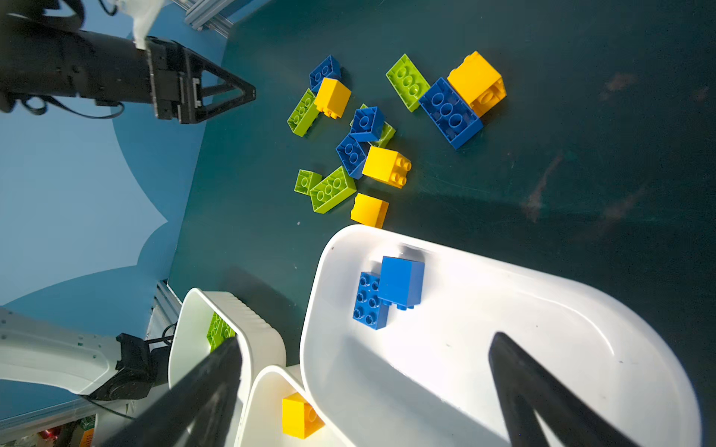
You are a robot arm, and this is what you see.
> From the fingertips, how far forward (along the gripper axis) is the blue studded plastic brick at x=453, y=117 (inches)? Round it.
8 inches
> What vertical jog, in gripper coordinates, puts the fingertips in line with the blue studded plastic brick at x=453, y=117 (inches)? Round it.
up by 2 inches
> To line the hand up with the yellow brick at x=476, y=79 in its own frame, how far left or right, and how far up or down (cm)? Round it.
right by 11 centimetres, then up by 8 centimetres
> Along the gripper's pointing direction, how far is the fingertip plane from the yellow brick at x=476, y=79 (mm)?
187 millimetres
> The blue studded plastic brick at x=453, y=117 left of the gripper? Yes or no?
no
